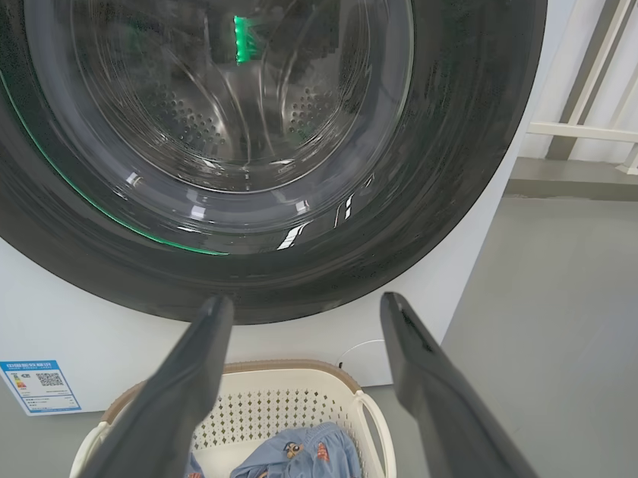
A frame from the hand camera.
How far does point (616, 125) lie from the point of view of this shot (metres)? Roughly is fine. 1.34
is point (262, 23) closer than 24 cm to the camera No
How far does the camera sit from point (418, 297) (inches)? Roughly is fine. 18
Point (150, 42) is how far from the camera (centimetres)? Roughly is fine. 30
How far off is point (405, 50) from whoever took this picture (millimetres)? 303
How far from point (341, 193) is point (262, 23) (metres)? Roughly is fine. 0.16
